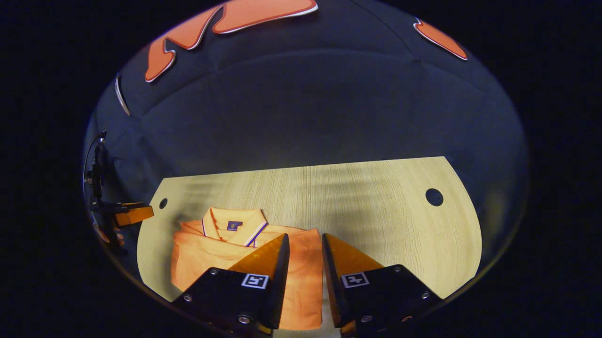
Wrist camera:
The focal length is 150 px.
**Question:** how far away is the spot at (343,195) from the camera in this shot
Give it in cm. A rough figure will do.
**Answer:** Around 30 cm

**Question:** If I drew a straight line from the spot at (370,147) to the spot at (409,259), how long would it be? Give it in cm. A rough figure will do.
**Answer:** Around 28 cm

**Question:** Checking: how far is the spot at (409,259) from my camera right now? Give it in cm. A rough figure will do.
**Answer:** Around 17 cm

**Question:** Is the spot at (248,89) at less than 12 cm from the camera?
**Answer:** Nope

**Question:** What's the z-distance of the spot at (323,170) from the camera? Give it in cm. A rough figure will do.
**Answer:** Around 36 cm

